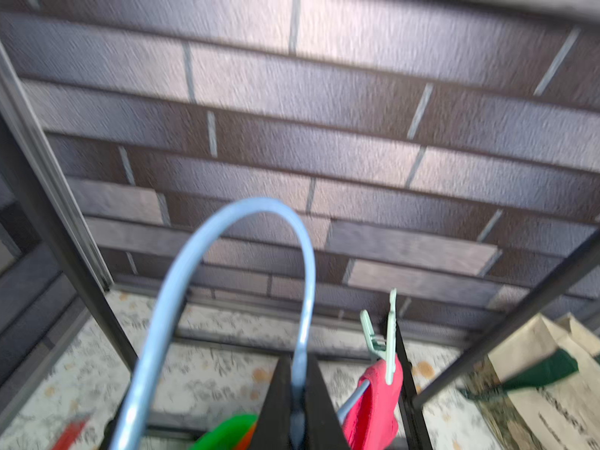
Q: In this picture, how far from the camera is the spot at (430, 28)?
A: Maybe 33.3 cm.
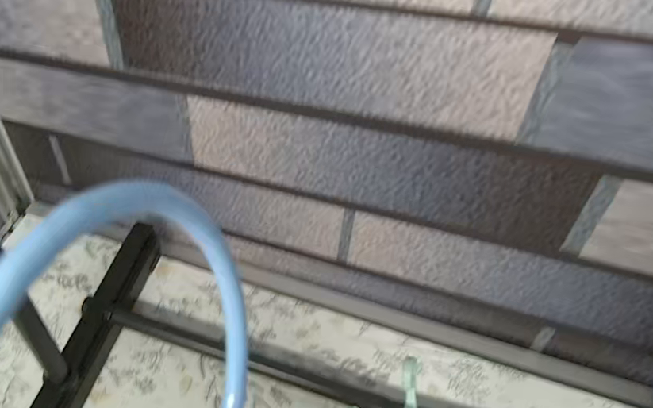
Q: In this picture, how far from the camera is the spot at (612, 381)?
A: Maybe 58.4 cm.
